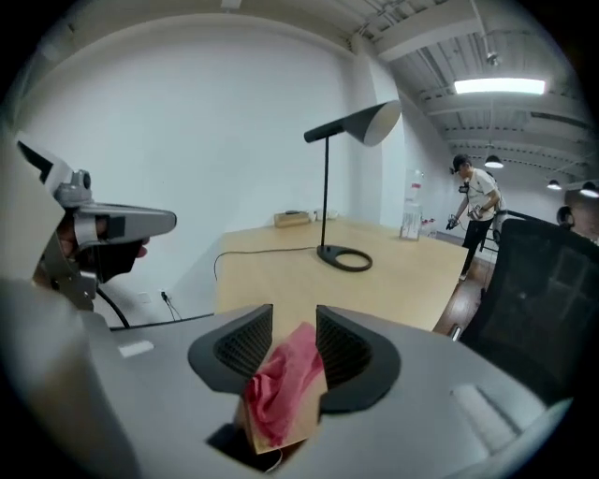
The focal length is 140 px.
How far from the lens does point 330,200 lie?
48.80 inches

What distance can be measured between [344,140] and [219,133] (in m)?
1.060

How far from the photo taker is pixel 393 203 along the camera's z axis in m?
1.269

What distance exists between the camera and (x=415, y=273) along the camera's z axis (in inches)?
13.64

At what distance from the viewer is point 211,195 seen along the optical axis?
32.54 inches

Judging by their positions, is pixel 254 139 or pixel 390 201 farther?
pixel 390 201

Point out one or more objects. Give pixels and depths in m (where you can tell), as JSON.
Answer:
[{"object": "cloth", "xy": [281, 384]}, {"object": "table", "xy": [281, 270], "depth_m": 0.425}]

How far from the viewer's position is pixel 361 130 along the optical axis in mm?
288

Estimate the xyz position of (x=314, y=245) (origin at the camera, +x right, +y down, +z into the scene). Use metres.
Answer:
(0.076, 0.042, 0.617)

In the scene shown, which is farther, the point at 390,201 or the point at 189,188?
the point at 390,201

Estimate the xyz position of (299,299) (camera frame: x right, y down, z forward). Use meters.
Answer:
(0.007, 0.144, 0.303)

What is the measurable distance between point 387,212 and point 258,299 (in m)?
1.415

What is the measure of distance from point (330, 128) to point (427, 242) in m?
0.672

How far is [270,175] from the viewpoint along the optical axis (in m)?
0.959

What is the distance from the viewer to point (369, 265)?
1.338 ft

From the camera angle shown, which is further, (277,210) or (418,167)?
(418,167)

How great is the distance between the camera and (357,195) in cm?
136.9

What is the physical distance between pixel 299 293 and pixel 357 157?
1.437 metres
